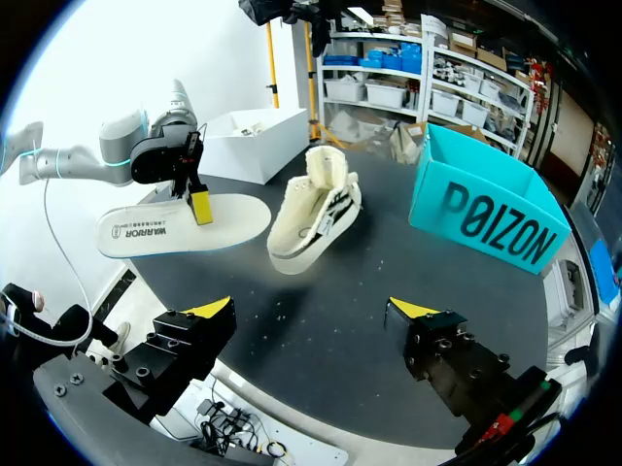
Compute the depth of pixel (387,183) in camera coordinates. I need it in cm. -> 51.2 centimetres or so.
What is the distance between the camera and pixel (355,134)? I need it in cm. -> 232.1 centimetres from the camera.
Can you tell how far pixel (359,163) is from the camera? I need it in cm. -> It's roughly 59.3 centimetres from the lens.
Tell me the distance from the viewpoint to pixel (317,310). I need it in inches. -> Maybe 11.4 inches.
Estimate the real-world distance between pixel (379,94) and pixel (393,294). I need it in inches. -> My estimate is 84.4 inches.
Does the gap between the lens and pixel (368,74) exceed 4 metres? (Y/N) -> N
